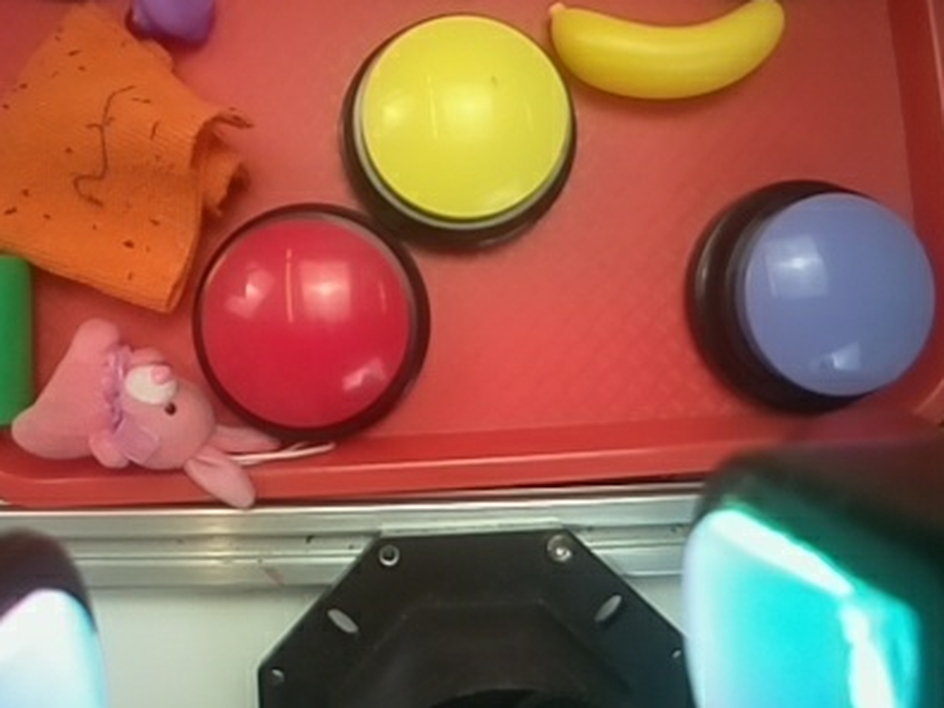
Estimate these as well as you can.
(1) After a quarter turn clockwise of the image, which of the red button @ (311, 319) or the yellow button @ (462, 123) lies closer to the right edge?
Options: the red button | the yellow button
Solution: the yellow button
(2) Numbering them 1 and 2 from the right in this photo, which gets number 1, the yellow banana toy @ (665, 51) or the yellow button @ (462, 123)?
Options: the yellow banana toy | the yellow button
Solution: the yellow banana toy
(3) Suppose the yellow banana toy @ (665, 51) was accidentally set down in the yellow button @ (462, 123)'s spot. To return it, should it go left or right in this view?
Options: left | right
Solution: right
(4) Suppose the red tray @ (632, 405) gets nudged to the left in the picture; would it end up more centred?
Options: yes | no
Solution: yes
(5) Rejecting the object shown lower in the frame, which of the purple-blue button @ (830, 290) or the yellow banana toy @ (665, 51) would be chosen?
Options: the purple-blue button | the yellow banana toy
Solution: the yellow banana toy
